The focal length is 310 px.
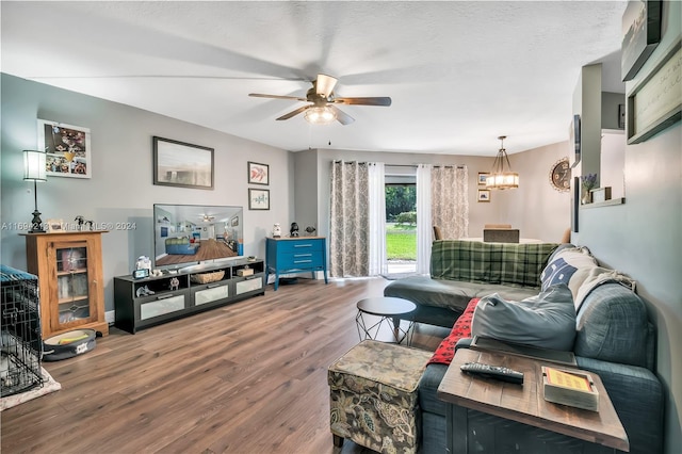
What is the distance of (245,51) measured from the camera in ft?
7.53

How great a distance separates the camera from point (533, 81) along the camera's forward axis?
9.46 feet

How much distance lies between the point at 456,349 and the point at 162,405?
180 centimetres

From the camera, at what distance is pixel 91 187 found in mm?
3168

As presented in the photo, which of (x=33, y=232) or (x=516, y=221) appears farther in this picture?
(x=516, y=221)

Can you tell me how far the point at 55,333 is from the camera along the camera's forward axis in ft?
8.88

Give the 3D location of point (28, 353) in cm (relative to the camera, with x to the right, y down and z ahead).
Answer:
(-238, 96, 237)

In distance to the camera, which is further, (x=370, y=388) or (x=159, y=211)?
(x=159, y=211)

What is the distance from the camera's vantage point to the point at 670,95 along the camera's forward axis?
3.37 ft

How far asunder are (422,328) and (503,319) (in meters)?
2.02

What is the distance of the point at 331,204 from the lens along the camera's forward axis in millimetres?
5711

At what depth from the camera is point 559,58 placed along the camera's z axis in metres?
2.43

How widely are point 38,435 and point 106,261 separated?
77.9 inches

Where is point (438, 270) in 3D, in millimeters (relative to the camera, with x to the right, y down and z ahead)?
(1124, 498, 3590)

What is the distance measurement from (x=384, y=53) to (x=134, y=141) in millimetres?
2912

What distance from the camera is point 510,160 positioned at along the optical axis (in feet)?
20.5

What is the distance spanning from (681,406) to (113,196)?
4332 mm

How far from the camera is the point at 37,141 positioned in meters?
2.84

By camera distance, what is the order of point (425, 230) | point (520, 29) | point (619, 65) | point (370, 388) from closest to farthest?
point (370, 388) < point (520, 29) < point (619, 65) < point (425, 230)

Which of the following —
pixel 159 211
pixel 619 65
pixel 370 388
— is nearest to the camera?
pixel 370 388

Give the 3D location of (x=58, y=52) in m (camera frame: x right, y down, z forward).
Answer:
(-2.09, -1.29, 2.30)

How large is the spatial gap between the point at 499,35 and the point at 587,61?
0.96 meters

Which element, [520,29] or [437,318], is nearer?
[520,29]
